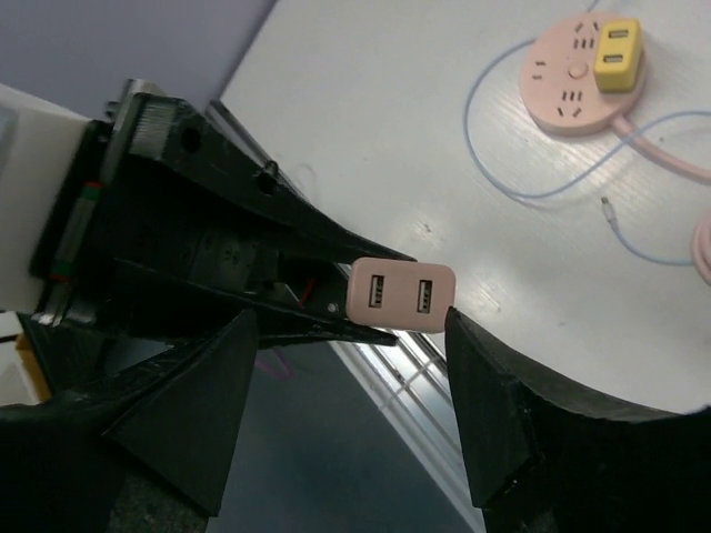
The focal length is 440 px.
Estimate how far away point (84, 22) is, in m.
0.485
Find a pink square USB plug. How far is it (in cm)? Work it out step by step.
Location: (396, 294)
Edges: (347, 289), (452, 300)
Size in pixels = √((452 − 347)² + (300 − 289)²) = 106 px
True size ≈ 4.0 cm
Depth = focal length × true size / size in pixels = 440 × 4.0 / 106 = 16.6 cm
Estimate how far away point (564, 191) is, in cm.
40.7
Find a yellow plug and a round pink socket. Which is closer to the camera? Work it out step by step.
Yellow plug: pixel (620, 47), depth ≈ 32.1 cm
Round pink socket: pixel (561, 97), depth ≈ 38.4 cm
Comparison: 32.1 < 38.4
Closer to the camera: yellow plug
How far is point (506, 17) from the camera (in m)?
0.439
